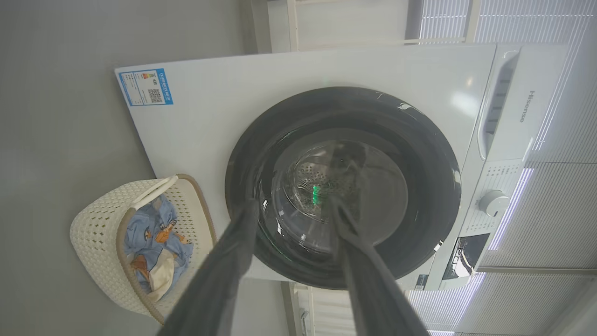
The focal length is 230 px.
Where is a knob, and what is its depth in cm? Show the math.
Location: (492, 202)
Edge pixels: (486, 214), (501, 191)
Apparent span = sqrt((501 - 486)^2 + (214 - 191)^2) = 27 px
Actual span: about 5.5 cm
Distance from the camera = focal length * actual span / apparent span = 230 * 5.5 / 27 = 46.9 cm
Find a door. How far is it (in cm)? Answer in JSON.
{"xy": [419, 139], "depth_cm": 39.3}
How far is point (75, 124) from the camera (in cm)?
39.3
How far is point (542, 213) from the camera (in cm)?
165.8
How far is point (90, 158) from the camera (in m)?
0.421
